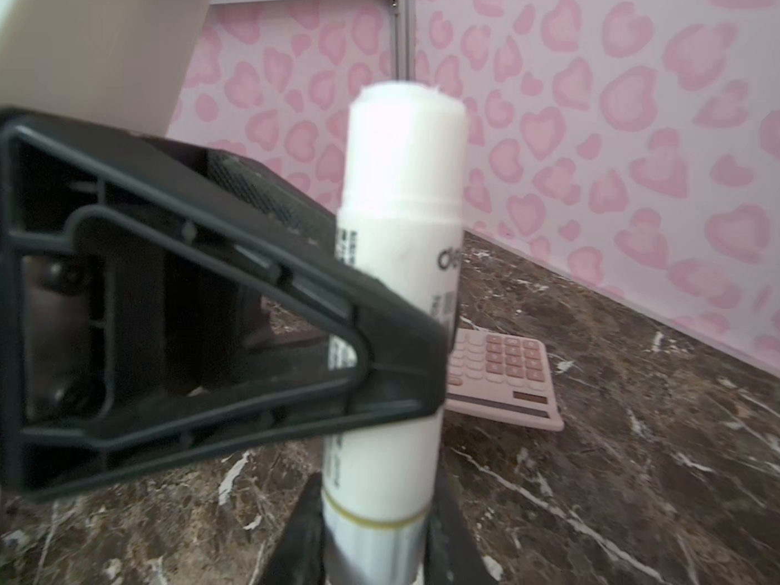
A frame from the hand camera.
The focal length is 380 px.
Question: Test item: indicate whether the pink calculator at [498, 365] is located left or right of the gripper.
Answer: Right.

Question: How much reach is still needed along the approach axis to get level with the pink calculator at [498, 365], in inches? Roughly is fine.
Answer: About 10in.

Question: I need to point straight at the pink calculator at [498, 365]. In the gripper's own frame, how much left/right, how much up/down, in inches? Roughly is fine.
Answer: 6in to the right, 8in down.

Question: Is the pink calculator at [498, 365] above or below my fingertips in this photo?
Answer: Above.

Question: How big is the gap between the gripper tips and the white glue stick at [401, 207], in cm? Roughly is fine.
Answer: About 7cm.

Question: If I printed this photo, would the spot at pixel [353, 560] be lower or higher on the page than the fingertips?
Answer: Lower.

